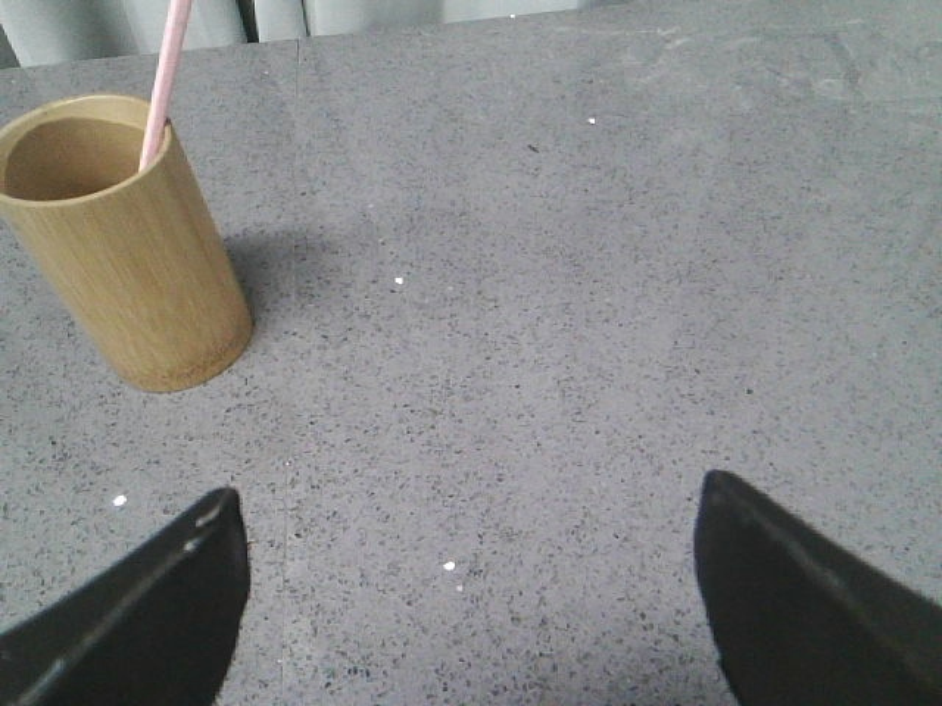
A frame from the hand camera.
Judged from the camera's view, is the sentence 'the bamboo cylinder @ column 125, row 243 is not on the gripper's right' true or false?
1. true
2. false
1.

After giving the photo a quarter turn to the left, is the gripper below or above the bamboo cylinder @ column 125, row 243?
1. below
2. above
2.

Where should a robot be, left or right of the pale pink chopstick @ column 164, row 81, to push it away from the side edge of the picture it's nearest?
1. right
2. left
2.

